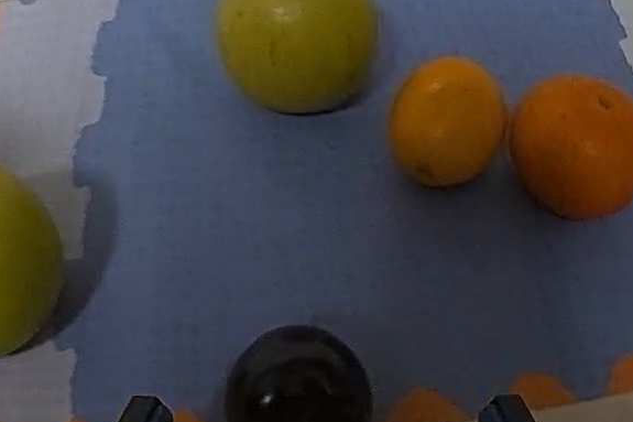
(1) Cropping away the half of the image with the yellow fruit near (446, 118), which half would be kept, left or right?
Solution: left
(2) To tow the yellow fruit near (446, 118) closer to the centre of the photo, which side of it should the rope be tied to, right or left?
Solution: left
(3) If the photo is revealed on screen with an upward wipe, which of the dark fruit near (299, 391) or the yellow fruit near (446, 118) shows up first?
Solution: the dark fruit
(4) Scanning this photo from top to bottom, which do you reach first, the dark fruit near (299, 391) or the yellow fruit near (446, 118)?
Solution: the yellow fruit
